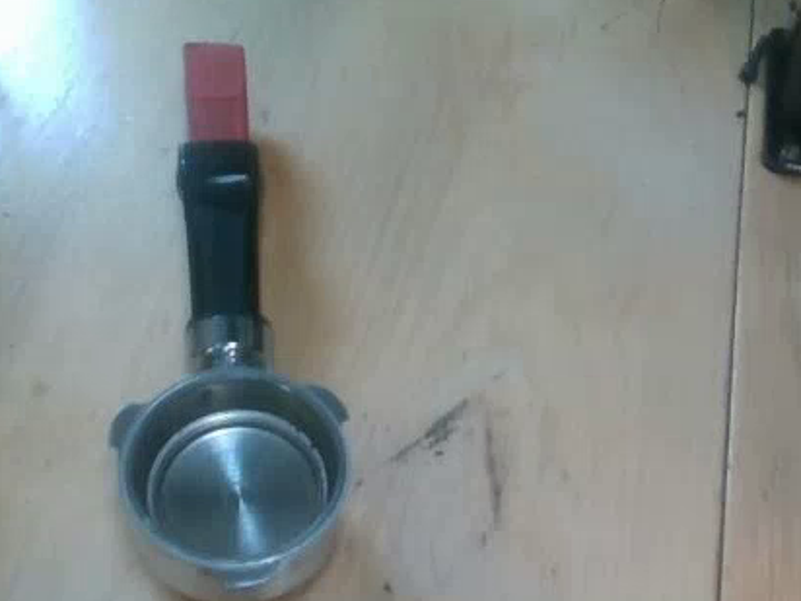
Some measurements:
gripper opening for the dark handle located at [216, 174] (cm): 2.2
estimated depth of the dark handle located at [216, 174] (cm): 38.2
